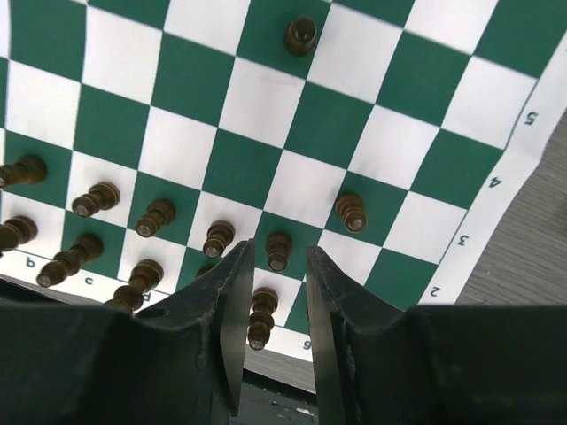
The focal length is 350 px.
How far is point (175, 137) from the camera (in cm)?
18.6
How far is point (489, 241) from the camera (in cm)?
20.4
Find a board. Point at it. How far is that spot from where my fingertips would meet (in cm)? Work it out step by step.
Where the fingertips would meet: at (278, 254), depth ≈ 14.9 cm
Board: at (266, 115), depth ≈ 18.1 cm
Forward = object depth − fingertip depth = 18.1 − 14.9 = 3.2 cm
Right of the fingertips ≈ -0.7 cm
Down from the fingertips ≈ -6.8 cm
Straight-line distance = √(forward² + right² + down²) = √(3.2² + (-0.7)² + (-6.8)²) = 7.5 cm
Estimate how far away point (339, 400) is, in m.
0.070
